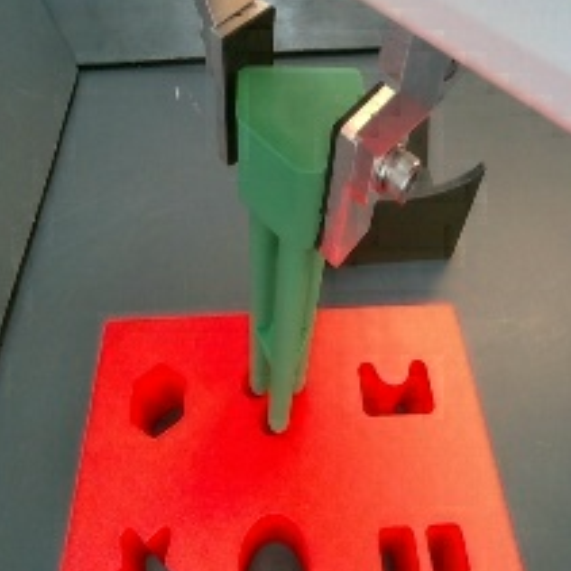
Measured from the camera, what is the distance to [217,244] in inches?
14.36

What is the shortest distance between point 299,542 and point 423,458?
0.076m

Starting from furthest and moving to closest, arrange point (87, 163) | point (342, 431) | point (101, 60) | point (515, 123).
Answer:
point (101, 60)
point (515, 123)
point (87, 163)
point (342, 431)

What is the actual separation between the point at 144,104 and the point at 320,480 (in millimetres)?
359

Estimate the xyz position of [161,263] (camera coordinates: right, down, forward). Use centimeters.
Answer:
(-10.6, -1.4, 35.5)

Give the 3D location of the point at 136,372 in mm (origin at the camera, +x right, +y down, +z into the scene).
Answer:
(-91, 40, 255)

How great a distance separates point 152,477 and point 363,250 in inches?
8.10

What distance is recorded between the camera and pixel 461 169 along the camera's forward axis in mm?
411

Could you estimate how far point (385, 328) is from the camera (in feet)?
0.893

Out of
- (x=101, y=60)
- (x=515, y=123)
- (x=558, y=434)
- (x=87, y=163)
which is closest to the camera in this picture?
(x=558, y=434)

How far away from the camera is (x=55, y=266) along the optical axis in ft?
1.152

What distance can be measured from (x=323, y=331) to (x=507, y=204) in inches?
8.97

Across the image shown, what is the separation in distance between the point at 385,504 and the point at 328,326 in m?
0.085

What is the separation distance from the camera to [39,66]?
41.6 centimetres

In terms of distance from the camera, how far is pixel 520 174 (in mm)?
409

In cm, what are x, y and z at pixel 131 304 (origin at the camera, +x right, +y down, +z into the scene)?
(-12.4, 1.1, 33.6)

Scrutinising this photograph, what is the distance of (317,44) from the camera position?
0.485 m

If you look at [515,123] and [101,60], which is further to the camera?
[101,60]

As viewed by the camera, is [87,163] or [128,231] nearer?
[128,231]

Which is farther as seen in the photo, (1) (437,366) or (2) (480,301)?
(2) (480,301)

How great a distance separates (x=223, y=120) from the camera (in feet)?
0.452

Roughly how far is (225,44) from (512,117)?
1.373 ft

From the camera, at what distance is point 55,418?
29.2cm
